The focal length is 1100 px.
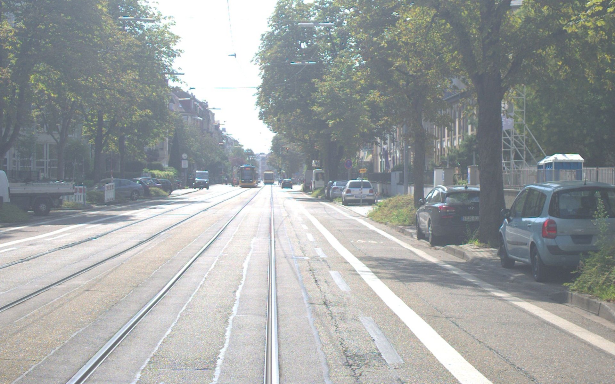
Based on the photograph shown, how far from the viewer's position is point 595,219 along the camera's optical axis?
1706cm

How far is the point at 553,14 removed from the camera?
76.7 feet

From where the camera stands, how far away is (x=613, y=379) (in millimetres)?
8909

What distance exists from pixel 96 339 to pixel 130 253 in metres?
12.0

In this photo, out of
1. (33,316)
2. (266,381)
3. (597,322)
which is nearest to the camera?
(266,381)

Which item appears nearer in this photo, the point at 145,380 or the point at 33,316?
the point at 145,380

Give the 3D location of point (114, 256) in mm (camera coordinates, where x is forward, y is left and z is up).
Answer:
(20807, 3614, -1292)

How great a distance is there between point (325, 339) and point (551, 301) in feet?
18.6

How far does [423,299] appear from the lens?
14579 millimetres

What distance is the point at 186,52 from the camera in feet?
246

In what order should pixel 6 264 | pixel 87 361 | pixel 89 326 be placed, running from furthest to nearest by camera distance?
pixel 6 264 → pixel 89 326 → pixel 87 361

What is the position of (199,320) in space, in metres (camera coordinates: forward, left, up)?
(11.73, 1.13, -1.41)

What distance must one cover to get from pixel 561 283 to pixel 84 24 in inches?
1308

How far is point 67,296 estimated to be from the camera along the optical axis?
1401 centimetres

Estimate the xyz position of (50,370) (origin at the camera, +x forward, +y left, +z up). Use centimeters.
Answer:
(871, 203, -144)

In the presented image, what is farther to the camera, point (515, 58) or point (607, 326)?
point (515, 58)

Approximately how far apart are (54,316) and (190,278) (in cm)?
510

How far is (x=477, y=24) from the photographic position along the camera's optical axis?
24.7m

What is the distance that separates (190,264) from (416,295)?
18.3 feet

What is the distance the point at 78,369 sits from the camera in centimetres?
886

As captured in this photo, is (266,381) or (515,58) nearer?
(266,381)

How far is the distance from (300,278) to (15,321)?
6.03 meters

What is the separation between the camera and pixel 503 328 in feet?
38.6
